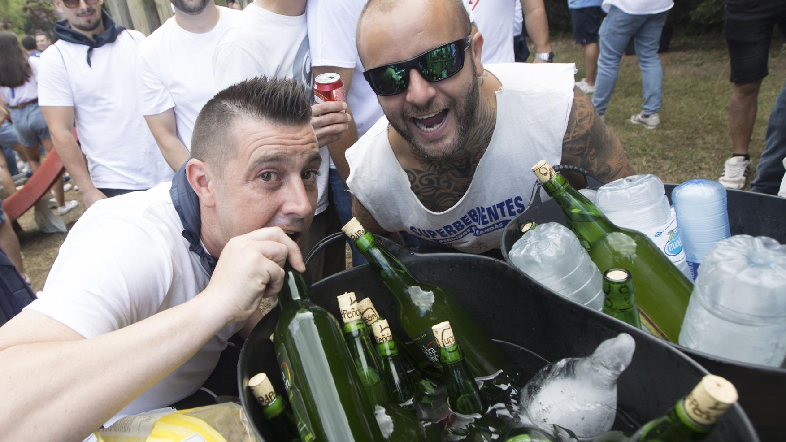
Determine the distance from the man wearing dark sunglasses at (459, 124) to the man holding red can at (285, 31).
A) 0.430 meters
B) 0.654 meters
B) 0.654 meters
Need to know if the man holding red can at (285, 31) is further from the camera than the green cider bottle at (323, 389).
A) Yes
B) No
A) Yes
Guess how far the man wearing dark sunglasses at (459, 124) is from the lens.
A) 0.922 meters
B) 1.504 meters
A) 0.922 meters
Range to the black sunglasses at (421, 63)?
A) 0.855 meters
B) 0.584 meters
C) 1.252 meters
D) 0.399 meters
A) 0.855 meters
Measure how far the green cider bottle at (323, 389) and the black sunglasses at (421, 63) are from each other.
A) 0.920 meters
B) 0.479 meters
C) 0.130 meters
D) 0.250 meters
B) 0.479 meters
What depth does the camera see the plastic water bottle at (578, 390) at?
A) 0.315 meters
B) 0.890 meters
C) 0.188 meters
D) 0.530 meters
D) 0.530 meters
how far is the plastic water bottle at (578, 390) from the spot at (203, 314) in real life
A) 0.622 meters
B) 0.357 meters
C) 1.882 meters
D) 1.082 meters
B) 0.357 meters
